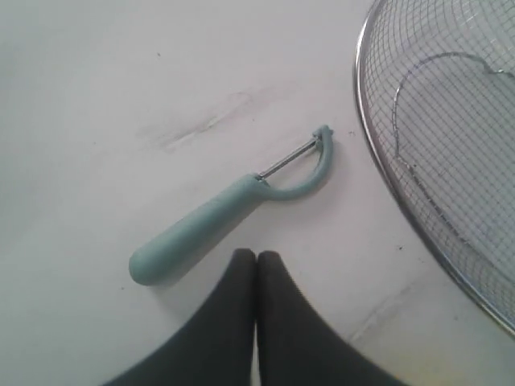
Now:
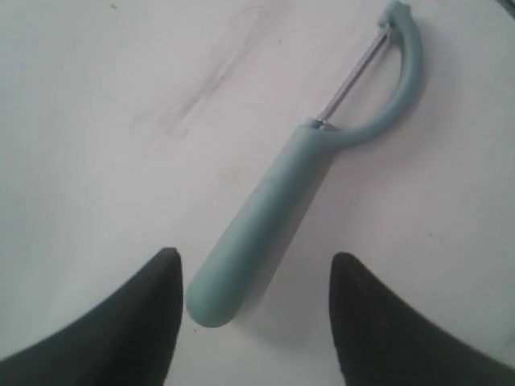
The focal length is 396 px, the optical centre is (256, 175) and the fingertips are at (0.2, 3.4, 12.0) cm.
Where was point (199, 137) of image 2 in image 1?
[180, 157]
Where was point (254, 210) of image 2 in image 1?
[202, 214]
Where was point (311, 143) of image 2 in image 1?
[251, 187]
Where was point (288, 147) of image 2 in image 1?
[236, 184]
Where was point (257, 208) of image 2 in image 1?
[204, 214]
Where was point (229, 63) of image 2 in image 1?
[218, 119]
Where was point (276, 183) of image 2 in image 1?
[222, 203]
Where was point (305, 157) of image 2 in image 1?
[244, 194]
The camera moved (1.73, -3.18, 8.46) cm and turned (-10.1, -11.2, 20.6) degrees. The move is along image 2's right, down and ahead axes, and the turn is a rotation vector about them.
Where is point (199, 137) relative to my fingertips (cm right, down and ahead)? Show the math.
In image 1: (180, 157)
Lens distortion: small
Without the rotation = (180, 157) rotated by (10.1, 11.2, -20.6) degrees = (242, 103)
Parallax in x = 242 - 199 = 43 px
Pixels from centre = 242 - 256 = -14 px
Depth = (focal length * move right - pixels from centre * move ahead) / parallax = (396 * 1.73 - (-14) * 8.46) / 43 = (685.08 - (-118.44)) / 43 = 803.52 / 43 = 18.7 cm
Right of the camera = (x - centre x) * depth / focal length = (199 - 256) * 18.7 / 396 = -2.7 cm
Down from the camera = (y - centre y) * depth / focal length = (137 - 175) * 18.7 / 396 = -1.8 cm
Offset = (right, down, depth) - fingertips = (-2.7, -1.8, 18.7) - (0.2, 3.4, 12.0) = (-2.9, -5.2, 6.7) cm
Between the fingers? no
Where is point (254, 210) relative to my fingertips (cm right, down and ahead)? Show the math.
In image 1: (202, 214)
Lens distortion: small
Without the rotation = (202, 214) rotated by (10.1, 11.2, -20.6) degrees = (283, 148)
Parallax in y = 148 - 210 = -62 px
Pixels from centre = 148 - 175 = -27 px
Depth = (focal length * move down - pixels from centre * move ahead) / parallax = (396 * (-3.18) - (-27) * 8.46) / (-62) = (-1259.28 - (-228.42)) / (-62) = -1030.86 / (-62) = 16.6 cm
Right of the camera = (x - centre x) * depth / focal length = (254 - 256) * 16.6 / 396 = -0.1 cm
Down from the camera = (y - centre y) * depth / focal length = (210 - 175) * 16.6 / 396 = 1.5 cm
Offset = (right, down, depth) - fingertips = (-0.1, 1.5, 16.6) - (0.2, 3.4, 12.0) = (-0.3, -1.9, 4.6) cm
Between the fingers? no
